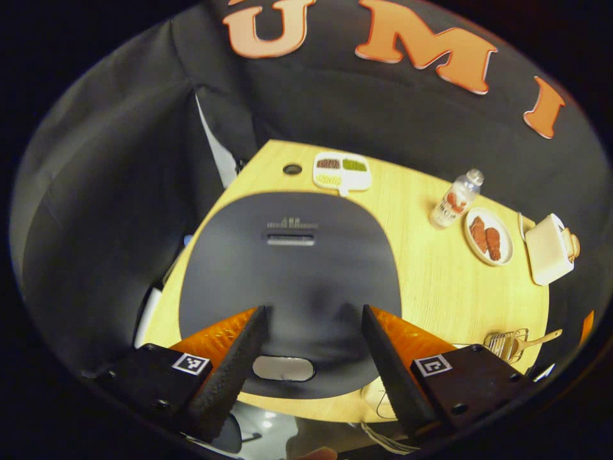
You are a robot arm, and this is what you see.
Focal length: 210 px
what is distance of the spot at pixel (253, 317) to the camera
(Unit: cm)
Somewhere near 13.8 centimetres.
Give me the direct distance from the spot at pixel (336, 342) to the spot at pixel (423, 233). (Unit: cm)
35.6 centimetres or so.
The spot at pixel (336, 342) is how far from the camera? (Unit: cm)
Roughly 17.1 centimetres from the viewpoint.
How far is the spot at pixel (253, 317) away from the spot at pixel (160, 183)? (Unit: cm)
~82.0 centimetres
The spot at pixel (222, 191) or the spot at pixel (160, 183): which one is nearer the camera?
The spot at pixel (160, 183) is closer to the camera.
Estimate depth: the spot at pixel (227, 94). (Unit: cm)
Maybe 63.3 centimetres.
